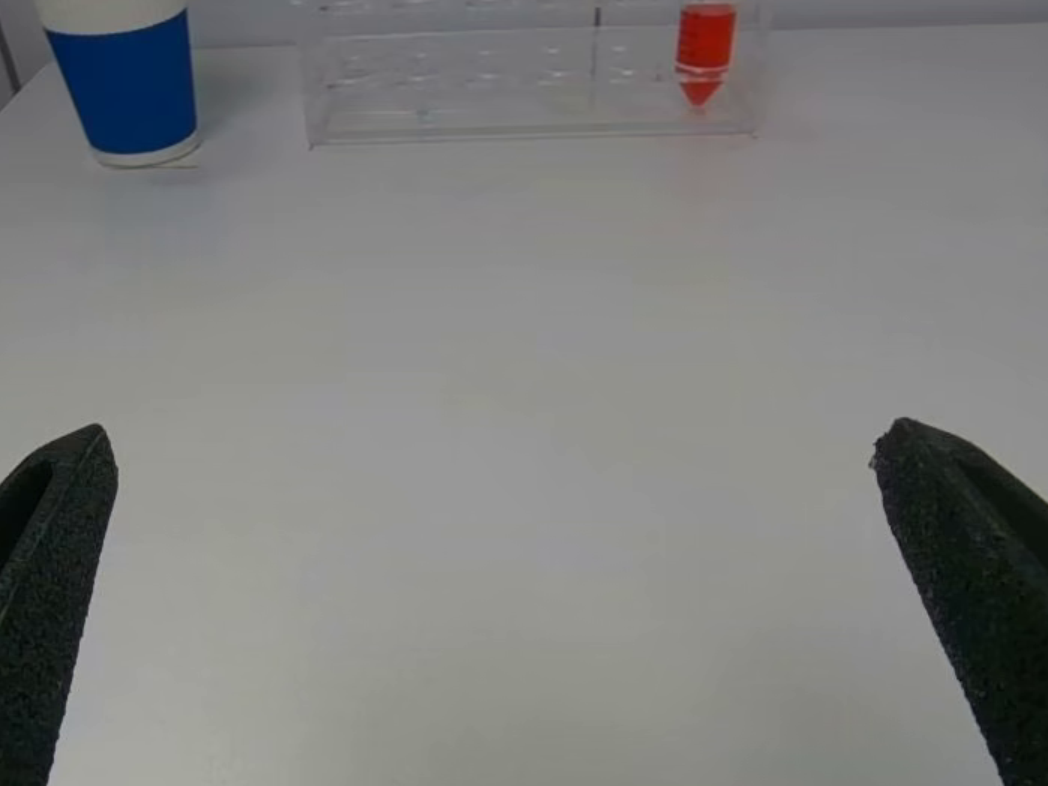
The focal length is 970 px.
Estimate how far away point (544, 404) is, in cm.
35.9
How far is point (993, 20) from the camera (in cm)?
63.8
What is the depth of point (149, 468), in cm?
34.3
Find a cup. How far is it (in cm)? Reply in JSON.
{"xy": [111, 20], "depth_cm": 46.9}
